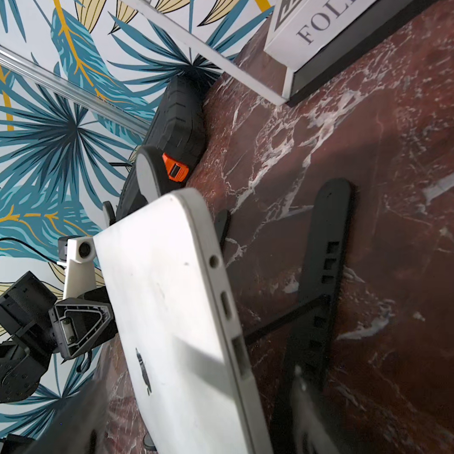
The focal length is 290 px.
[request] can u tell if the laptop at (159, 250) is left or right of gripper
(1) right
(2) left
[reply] 2
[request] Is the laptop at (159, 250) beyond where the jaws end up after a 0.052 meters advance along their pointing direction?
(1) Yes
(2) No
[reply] 2
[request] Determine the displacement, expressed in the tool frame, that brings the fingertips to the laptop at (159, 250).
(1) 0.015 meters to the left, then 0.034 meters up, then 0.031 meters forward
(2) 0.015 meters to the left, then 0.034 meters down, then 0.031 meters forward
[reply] 1
